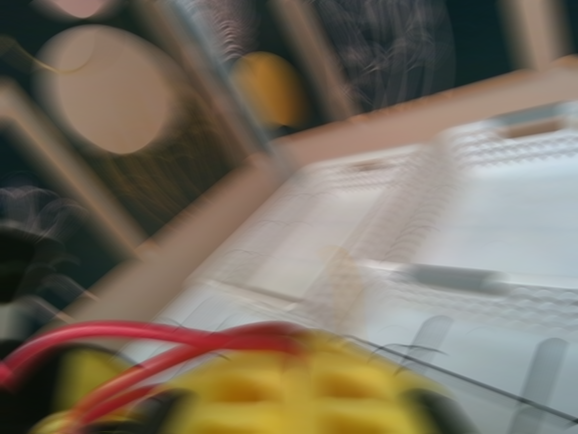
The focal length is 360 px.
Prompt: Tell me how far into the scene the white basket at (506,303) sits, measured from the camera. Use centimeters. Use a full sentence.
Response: In camera coordinates, the white basket at (506,303) has a depth of 29.0 centimeters.

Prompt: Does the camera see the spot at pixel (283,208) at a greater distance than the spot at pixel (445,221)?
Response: yes

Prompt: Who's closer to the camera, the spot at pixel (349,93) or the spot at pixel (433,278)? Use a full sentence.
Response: Comparing the spot at pixel (349,93) and the spot at pixel (433,278), the smaller distance from the camera belongs to the spot at pixel (433,278).

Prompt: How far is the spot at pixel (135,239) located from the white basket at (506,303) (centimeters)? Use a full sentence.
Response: The vector from the spot at pixel (135,239) to the white basket at (506,303) has a length of 67.4 centimeters.

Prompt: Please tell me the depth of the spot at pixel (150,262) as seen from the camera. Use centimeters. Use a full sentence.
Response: Judging by eye, the spot at pixel (150,262) is 75.9 centimeters from the camera.

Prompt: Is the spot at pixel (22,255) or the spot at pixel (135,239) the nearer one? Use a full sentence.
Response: The spot at pixel (22,255) and the spot at pixel (135,239) differ in depth, and the closer of them is the spot at pixel (22,255).

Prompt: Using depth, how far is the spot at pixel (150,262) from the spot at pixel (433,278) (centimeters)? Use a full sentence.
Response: A string stretched from the spot at pixel (150,262) to the spot at pixel (433,278) would measure 61.9 centimeters.

